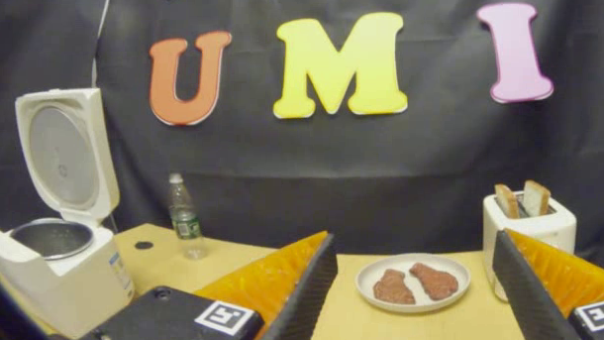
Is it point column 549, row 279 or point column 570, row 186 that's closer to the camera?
Point column 549, row 279
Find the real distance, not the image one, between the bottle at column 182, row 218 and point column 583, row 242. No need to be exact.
~105 centimeters
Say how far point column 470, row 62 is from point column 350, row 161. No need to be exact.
~41 centimeters
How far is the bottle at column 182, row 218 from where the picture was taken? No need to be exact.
~70 centimeters
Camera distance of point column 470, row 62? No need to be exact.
~65 centimeters
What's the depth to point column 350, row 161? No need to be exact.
~79 centimeters
